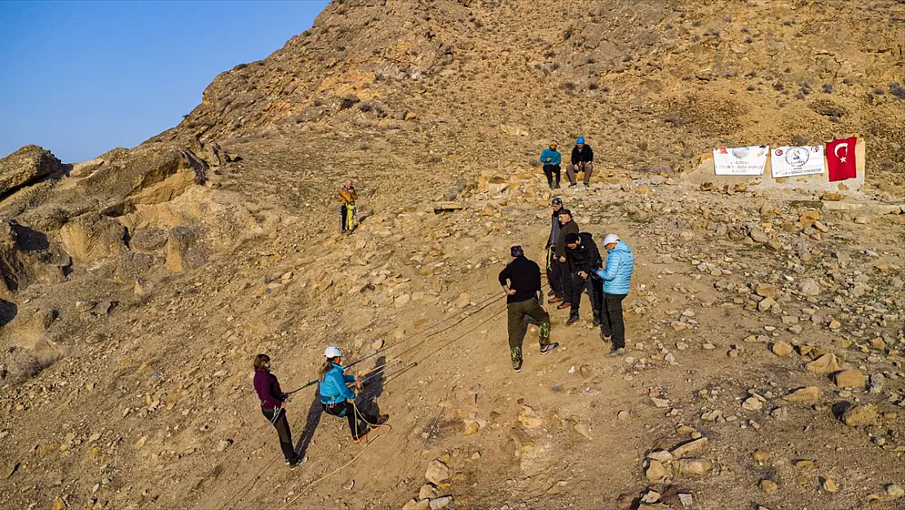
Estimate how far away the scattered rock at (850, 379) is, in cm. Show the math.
Edges: (832, 378), (867, 378)
Actual size ~ 36.6 cm
Apparent size = 867 - 832 = 35 px
Focal length ~ 550 px
Distance from the camera = focal length * actual size / apparent size = 550 * 36.6 / 35 = 575.1 cm
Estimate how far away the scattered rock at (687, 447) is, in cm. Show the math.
Edges: (671, 454), (708, 439)
Actual size ~ 36.9 cm
Apparent size = sqrt((708 - 671)**2 + (454 - 439)**2) = 40 px
Distance from the camera = focal length * actual size / apparent size = 550 * 36.9 / 40 = 507.4 cm
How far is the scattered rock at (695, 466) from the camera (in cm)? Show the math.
Edges: (673, 466), (711, 466)
Actual size ~ 34.2 cm
Apparent size = 711 - 673 = 38 px
Distance from the camera = focal length * actual size / apparent size = 550 * 34.2 / 38 = 495.0 cm
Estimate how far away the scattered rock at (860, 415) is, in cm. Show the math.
Edges: (842, 417), (878, 414)
Actual size ~ 33.8 cm
Apparent size = sqrt((878 - 842)**2 + (417 - 414)**2) = 36 px
Distance from the camera = focal length * actual size / apparent size = 550 * 33.8 / 36 = 516.4 cm
